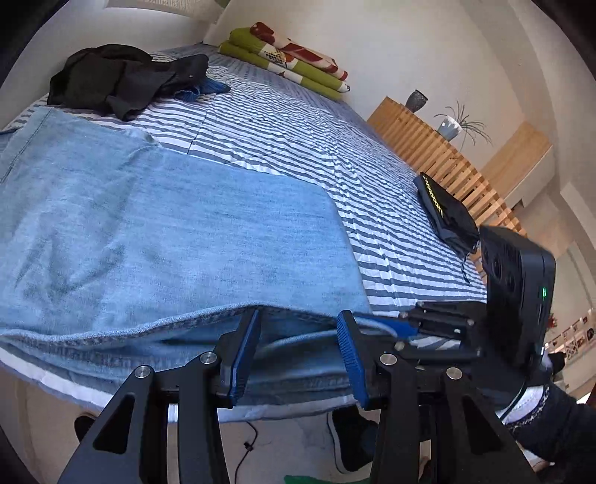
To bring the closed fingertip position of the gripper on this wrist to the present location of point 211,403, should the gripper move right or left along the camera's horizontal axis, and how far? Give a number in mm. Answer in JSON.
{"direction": "left", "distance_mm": 26}

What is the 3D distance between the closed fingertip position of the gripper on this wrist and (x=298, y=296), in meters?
0.066

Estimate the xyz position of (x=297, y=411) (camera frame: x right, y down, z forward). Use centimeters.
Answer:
(0.1, 11.6, 14.6)

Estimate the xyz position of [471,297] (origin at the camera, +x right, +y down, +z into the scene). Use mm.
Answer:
(489, 117, 511)

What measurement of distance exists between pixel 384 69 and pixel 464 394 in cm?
181.6

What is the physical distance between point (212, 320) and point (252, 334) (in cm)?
3.6

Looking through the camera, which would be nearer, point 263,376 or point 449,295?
point 263,376

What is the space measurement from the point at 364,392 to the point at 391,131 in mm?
1563

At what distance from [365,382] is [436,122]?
1.810 m

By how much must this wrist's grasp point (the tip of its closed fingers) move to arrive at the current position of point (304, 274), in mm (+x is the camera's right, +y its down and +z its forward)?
(8, -18, 85)

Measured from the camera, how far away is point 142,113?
223 millimetres

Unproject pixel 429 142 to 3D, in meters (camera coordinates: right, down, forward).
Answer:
(0.712, -0.607, 0.998)

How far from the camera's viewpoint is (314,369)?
0.497ft

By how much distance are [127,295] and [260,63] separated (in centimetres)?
143.5

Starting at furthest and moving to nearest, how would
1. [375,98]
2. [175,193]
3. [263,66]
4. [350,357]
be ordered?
[375,98], [263,66], [175,193], [350,357]

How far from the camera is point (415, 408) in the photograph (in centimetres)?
5.1

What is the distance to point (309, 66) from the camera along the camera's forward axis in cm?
105.6

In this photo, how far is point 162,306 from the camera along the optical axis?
0.129 metres

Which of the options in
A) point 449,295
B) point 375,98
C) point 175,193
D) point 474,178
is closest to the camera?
point 175,193

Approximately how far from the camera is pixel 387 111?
128.9 cm

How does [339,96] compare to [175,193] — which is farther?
[339,96]

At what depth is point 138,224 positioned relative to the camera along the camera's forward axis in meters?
0.149

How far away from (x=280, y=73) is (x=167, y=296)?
56.51 inches

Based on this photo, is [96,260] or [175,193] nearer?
[96,260]

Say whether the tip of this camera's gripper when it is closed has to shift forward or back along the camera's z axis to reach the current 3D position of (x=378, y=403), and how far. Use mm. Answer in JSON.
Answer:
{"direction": "back", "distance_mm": 67}

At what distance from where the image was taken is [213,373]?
0.071m

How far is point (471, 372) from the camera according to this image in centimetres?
11.8
